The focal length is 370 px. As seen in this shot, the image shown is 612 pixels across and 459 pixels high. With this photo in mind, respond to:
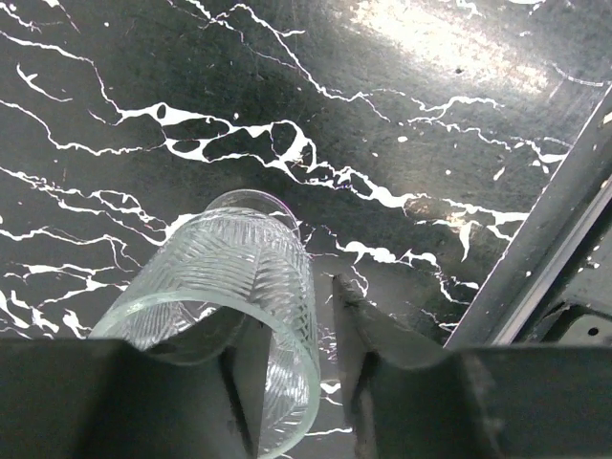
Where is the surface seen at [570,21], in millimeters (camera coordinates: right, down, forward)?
(118, -95, 165)

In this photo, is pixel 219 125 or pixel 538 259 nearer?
pixel 219 125

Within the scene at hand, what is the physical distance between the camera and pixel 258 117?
185 millimetres

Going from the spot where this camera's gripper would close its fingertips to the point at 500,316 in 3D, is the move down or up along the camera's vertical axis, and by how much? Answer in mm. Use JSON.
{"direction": "down", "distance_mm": 33}

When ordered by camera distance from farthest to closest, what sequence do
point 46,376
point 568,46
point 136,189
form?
point 136,189, point 568,46, point 46,376

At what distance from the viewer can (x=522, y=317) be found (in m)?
0.232

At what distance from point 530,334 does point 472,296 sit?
50 mm

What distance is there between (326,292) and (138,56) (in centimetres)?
15.8

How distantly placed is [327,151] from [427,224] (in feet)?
0.224

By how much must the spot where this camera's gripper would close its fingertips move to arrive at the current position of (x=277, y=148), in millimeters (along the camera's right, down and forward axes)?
(-13, -62, 42)

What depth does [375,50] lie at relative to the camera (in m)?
0.172

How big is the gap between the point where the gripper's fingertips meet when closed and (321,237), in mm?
63

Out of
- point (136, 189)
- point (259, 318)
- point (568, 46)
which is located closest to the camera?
point (259, 318)

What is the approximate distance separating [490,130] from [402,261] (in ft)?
0.269

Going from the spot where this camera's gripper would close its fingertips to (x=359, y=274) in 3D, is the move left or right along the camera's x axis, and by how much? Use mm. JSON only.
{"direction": "right", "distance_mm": 32}

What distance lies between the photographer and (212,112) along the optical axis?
7.29 inches

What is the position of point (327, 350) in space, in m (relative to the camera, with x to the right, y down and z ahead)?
(0.013, 0.075, 0.239)

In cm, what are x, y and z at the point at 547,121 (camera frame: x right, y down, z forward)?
(11.8, -5.5, 18.2)

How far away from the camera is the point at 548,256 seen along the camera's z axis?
0.219m

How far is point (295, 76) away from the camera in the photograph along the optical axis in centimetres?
17.8

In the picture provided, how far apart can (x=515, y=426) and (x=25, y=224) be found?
25.7 centimetres

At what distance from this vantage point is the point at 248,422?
7.8cm

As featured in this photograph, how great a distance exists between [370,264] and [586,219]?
12.4cm

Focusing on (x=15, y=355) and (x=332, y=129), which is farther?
(x=332, y=129)

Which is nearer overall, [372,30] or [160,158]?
[372,30]

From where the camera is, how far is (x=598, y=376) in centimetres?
3.3

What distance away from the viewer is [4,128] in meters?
0.192
